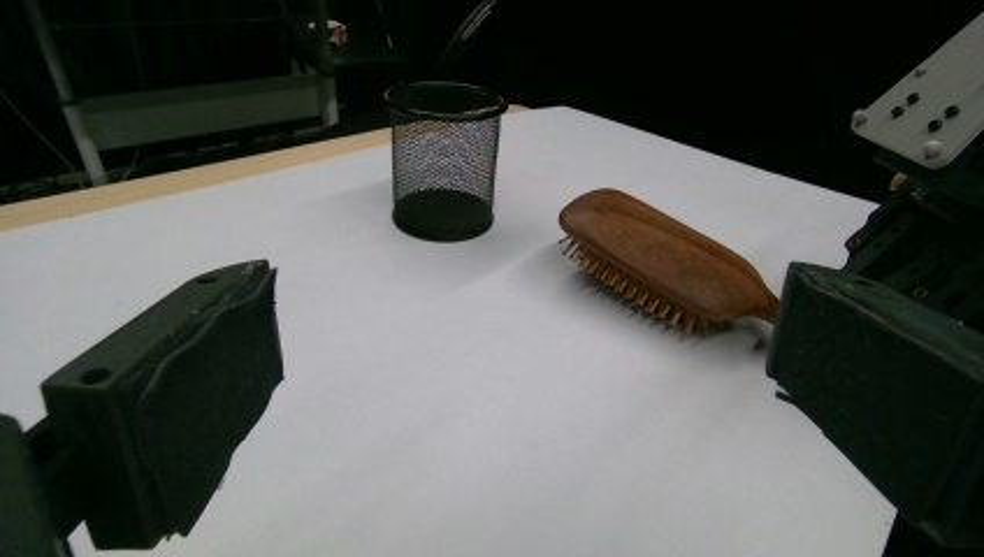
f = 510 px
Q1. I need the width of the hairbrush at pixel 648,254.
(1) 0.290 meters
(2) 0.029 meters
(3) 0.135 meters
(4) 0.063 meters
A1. (4) 0.063 meters

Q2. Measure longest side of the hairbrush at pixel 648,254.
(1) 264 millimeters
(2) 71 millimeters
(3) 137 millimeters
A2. (3) 137 millimeters

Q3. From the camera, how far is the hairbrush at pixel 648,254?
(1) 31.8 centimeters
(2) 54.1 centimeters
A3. (1) 31.8 centimeters

